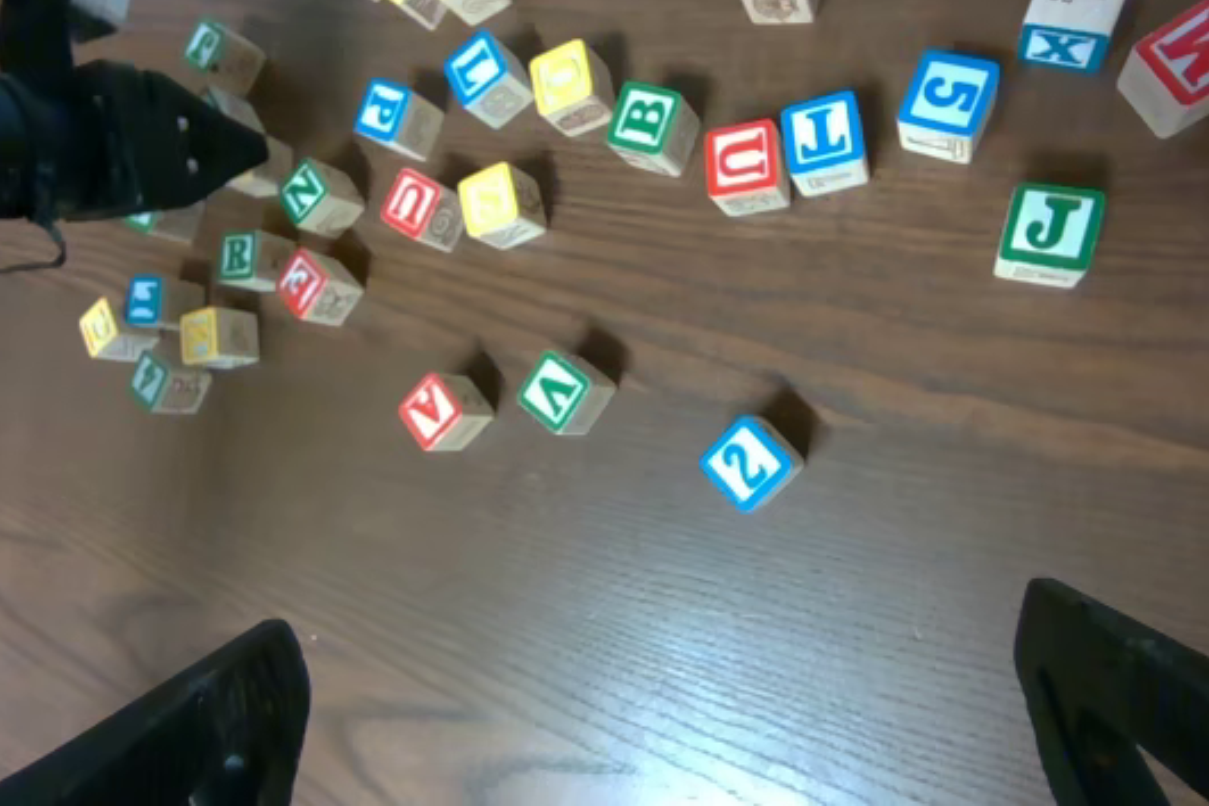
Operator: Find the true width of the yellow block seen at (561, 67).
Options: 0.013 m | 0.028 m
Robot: 0.028 m
